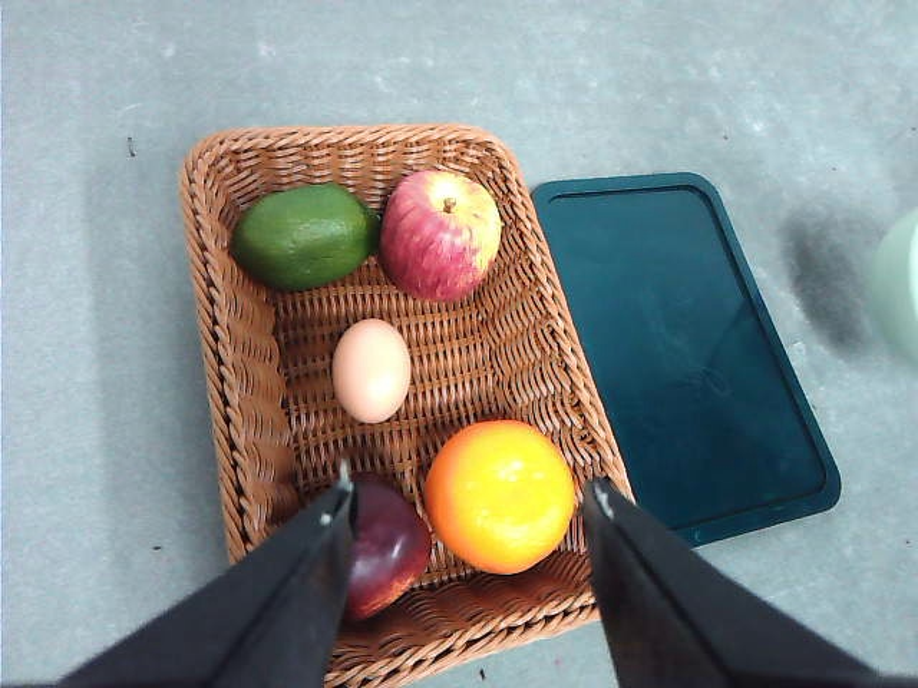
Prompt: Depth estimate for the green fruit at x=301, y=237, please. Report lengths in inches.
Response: 14.0

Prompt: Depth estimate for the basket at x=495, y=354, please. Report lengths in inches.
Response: 16.3

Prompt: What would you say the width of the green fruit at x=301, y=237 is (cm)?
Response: 5.3

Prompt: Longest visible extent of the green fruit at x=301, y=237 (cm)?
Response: 8.5

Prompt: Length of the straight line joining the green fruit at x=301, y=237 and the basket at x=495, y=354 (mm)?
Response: 138

